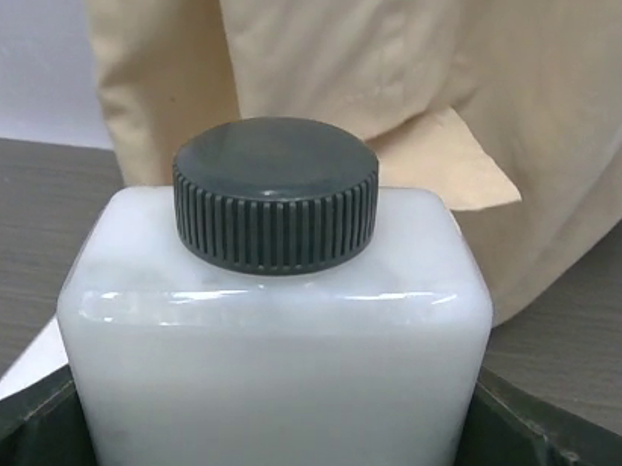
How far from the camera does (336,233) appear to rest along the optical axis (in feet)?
0.301

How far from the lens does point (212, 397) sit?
0.093 metres

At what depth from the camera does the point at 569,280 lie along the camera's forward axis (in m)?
0.427

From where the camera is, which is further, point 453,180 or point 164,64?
point 453,180

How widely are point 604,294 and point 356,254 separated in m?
0.375

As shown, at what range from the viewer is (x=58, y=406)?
0.330 ft

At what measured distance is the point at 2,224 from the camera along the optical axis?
462mm

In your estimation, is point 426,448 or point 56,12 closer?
point 426,448

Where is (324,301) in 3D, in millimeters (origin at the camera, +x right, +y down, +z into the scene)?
(2, 11, 90)

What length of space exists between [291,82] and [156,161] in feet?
0.208

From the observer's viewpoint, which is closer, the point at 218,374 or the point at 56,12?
the point at 218,374

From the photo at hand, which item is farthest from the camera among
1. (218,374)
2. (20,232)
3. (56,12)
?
(56,12)

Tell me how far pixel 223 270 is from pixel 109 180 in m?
0.457

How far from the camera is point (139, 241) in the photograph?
3.97 inches

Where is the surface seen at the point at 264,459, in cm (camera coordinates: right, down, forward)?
(-0.8, 3.9, 9.9)

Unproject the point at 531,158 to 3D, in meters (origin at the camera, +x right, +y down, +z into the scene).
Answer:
(0.087, -0.029, 0.240)

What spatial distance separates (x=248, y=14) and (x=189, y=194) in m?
0.082

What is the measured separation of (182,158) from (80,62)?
1.669ft

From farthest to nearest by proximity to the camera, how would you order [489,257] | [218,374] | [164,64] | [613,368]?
[613,368] > [489,257] > [164,64] > [218,374]

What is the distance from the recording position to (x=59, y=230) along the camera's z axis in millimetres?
457

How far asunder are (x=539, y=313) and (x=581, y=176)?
18.3 cm

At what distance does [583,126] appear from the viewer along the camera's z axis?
0.224 meters

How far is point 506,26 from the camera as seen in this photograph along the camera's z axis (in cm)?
23.8
